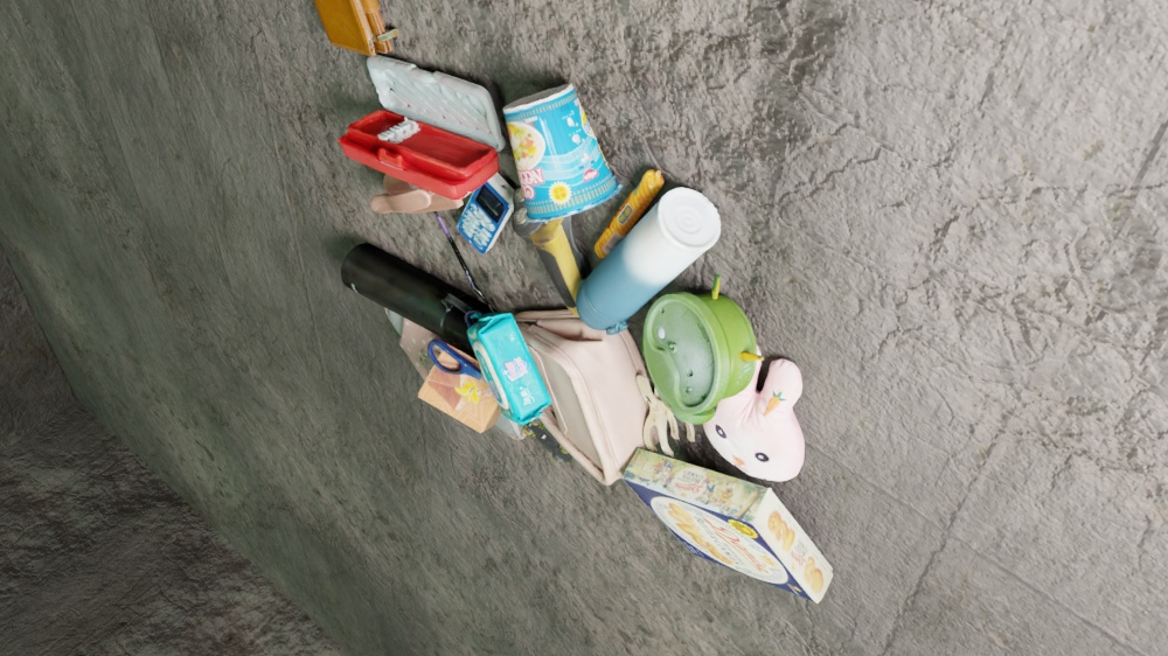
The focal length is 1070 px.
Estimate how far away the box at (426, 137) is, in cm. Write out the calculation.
Edge pixels: (353, 122), (496, 173)
True size across the line of sight ≈ 16.3 cm
Size in the image = √((496 − 353)² + (173 − 122)²) = 152 px
Distance = focal length × true size ÷ size in the image = 1070 × 16.3 ÷ 152 = 114.7 cm
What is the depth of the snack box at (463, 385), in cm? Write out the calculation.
Edge pixels: (429, 371), (501, 413)
True size across the line of sight ≈ 10.6 cm
Size in the image = √((501 − 429)² + (413 − 371)²) = 83 px
Distance = focal length × true size ÷ size in the image = 1070 × 10.6 ÷ 83 = 136.7 cm
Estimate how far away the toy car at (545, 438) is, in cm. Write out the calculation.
Edge pixels: (531, 422), (564, 462)
True size across the line of sight ≈ 6.8 cm
Size in the image = √((564 − 531)² + (462 − 422)²) = 52 px
Distance = focal length × true size ÷ size in the image = 1070 × 6.8 ÷ 52 = 139.9 cm
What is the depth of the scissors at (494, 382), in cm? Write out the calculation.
Edge pixels: (418, 395), (550, 395)
True size across the line of sight ≈ 16.1 cm
Size in the image = 550 − 418 = 132 px
Distance = focal length × true size ÷ size in the image = 1070 × 16.1 ÷ 132 = 130.5 cm
